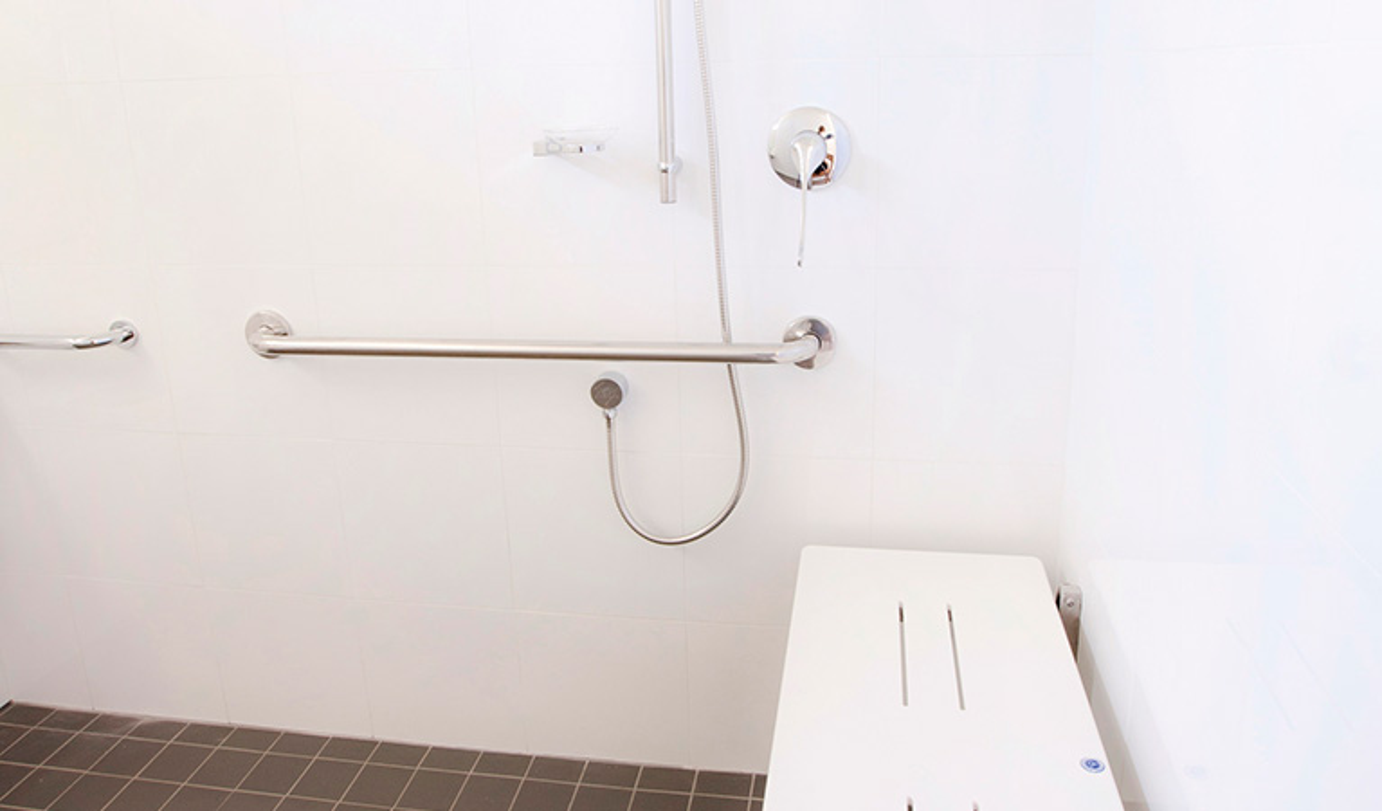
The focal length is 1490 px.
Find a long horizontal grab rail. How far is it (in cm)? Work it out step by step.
Position in the image: (791, 348)
Edges: (245, 337), (829, 348)
Size in pixels = √((829 − 245)² + (348 − 337)²) = 584 px
Real size ≈ 94.6 cm
Depth = focal length × real size / size in pixels = 1490 × 94.6 / 584 = 241.4 cm
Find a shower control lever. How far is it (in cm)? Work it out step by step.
Position in the image: (808, 155)
Edges: (799, 265), (813, 107)
Size in pixels = √((813 − 799)² + (265 − 107)²) = 159 px
Real size ≈ 24.7 cm
Depth = focal length × real size / size in pixels = 1490 × 24.7 / 159 = 231.5 cm
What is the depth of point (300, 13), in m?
2.43
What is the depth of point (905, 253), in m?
2.37
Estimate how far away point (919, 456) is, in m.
2.47
